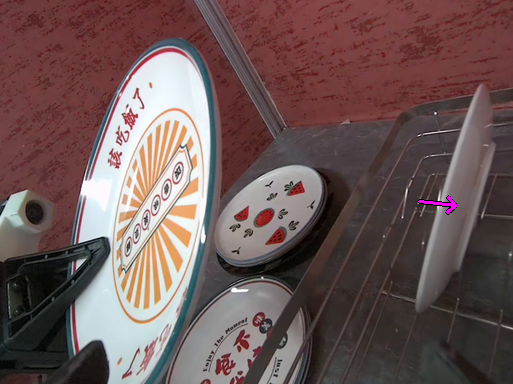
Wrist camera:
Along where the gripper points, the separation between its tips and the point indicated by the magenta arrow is 10.7 centimeters.
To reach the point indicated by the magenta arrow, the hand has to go right.
